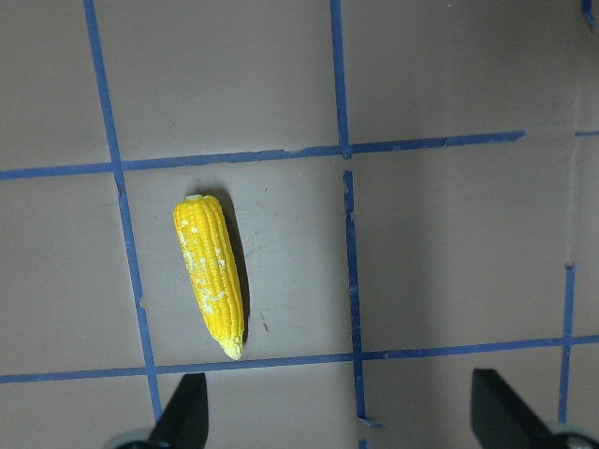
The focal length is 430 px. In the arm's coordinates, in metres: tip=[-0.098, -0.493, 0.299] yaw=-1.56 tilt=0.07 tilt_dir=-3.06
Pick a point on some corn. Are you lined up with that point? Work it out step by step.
Corn: at (198, 217)
Going straight down, the gripper lands at: (314, 226)
Offset right in the picture ~ -0.112 m
Offset up in the picture ~ 0.019 m
Picture right, in the arm's axes = (cos(yaw), sin(yaw)) = (cos(-1.56), sin(-1.56)) = (0.011, -1.000)
Picture up, in the arm's axes = (-sin(yaw), cos(yaw)) = (1.000, 0.011)
Move = offset right * picture right + offset up * picture up = -0.112 * (0.011, -1.000) + 0.019 * (1.000, 0.011) = (0.018, 0.112) m
Target = tip + move = (-0.098, -0.493) + (0.018, 0.112) = (-0.080, -0.381) m
Distance to move = sqrt(0.018**2 + 0.112**2) = 0.113 m
Lined up (within 0.02 m)? 0.113 >= 0.02, so no
